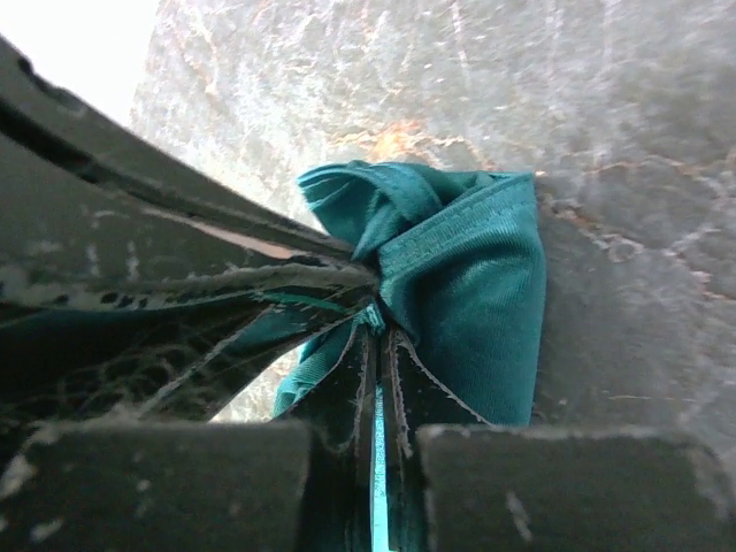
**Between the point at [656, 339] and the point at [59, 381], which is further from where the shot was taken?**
point at [656, 339]

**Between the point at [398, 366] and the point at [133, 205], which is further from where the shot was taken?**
point at [398, 366]

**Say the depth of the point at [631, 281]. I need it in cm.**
10.8

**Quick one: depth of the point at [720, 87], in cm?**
9.6

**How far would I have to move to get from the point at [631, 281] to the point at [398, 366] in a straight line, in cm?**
5.5

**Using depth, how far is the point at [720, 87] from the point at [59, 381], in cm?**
12.8

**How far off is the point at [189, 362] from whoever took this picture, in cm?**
8.8

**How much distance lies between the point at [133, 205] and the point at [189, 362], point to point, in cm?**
3.3

